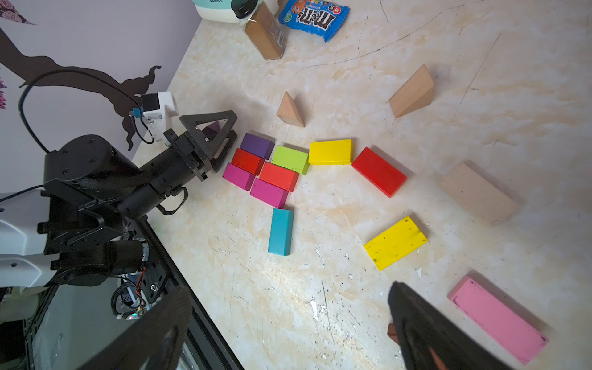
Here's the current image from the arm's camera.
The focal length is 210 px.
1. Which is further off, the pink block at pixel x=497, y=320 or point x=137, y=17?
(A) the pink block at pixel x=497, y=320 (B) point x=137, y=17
B
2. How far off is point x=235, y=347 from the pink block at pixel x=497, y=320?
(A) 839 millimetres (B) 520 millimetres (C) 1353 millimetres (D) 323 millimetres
D
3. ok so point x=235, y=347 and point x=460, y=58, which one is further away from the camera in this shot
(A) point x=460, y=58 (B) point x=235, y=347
B
